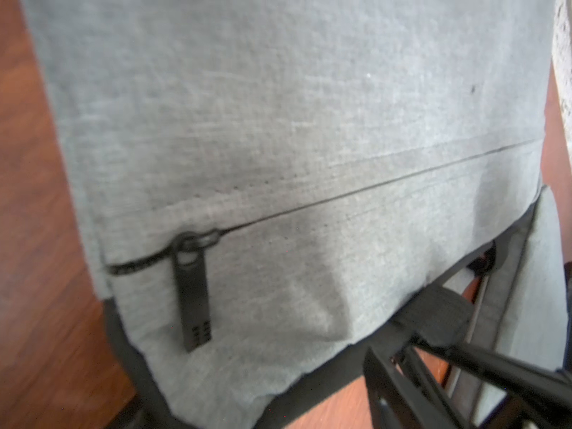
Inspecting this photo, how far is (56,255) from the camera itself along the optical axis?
7.2cm

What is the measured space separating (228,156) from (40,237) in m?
0.06

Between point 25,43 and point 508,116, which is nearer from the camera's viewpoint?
point 25,43

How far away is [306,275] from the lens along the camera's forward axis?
10.0 cm

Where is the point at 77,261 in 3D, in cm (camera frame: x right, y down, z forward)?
(-6.7, 1.4, 7.5)

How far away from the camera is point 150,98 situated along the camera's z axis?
0.199ft

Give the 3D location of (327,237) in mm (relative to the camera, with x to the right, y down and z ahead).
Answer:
(17, 9, 98)

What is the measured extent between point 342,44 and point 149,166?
0.245 ft

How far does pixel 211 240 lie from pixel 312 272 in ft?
0.14

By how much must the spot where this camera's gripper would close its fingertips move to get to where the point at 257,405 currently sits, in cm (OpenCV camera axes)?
(-0.9, 2.2, 0.2)

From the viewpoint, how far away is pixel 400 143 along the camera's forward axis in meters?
0.11

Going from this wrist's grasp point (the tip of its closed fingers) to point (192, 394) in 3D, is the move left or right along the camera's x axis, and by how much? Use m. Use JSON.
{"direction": "left", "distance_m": 0.030}

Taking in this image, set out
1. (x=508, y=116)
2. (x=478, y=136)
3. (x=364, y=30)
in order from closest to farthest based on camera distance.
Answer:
1. (x=364, y=30)
2. (x=478, y=136)
3. (x=508, y=116)

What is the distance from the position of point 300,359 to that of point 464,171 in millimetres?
143

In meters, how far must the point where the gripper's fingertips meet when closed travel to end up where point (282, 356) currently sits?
0.009

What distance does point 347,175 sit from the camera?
9.6cm

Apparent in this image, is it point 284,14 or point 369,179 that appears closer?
point 284,14

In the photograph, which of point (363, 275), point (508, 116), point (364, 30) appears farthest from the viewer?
point (508, 116)

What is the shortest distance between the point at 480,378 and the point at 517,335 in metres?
0.12

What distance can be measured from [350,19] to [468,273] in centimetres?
22.8

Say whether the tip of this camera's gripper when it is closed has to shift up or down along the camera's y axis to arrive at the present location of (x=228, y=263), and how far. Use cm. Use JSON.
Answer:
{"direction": "up", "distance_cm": 3.5}

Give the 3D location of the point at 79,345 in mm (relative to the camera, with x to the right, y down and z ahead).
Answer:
(-68, 40, 76)

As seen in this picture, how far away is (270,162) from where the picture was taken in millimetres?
79

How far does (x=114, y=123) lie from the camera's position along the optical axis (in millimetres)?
60

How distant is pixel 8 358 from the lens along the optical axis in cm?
6.7

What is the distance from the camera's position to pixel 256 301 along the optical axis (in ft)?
0.31

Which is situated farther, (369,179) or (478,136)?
(478,136)
